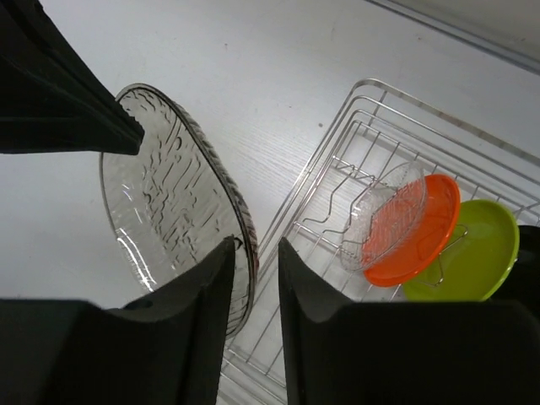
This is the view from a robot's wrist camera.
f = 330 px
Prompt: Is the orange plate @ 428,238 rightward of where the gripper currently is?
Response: yes

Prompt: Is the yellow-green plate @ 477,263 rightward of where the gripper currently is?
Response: yes

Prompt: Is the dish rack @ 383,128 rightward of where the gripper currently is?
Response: yes

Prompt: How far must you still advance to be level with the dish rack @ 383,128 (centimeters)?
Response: 31.8 cm from the fingertips.

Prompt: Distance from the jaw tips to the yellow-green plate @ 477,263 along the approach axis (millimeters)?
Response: Roughly 92 mm.

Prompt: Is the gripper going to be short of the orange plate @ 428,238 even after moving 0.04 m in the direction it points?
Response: yes

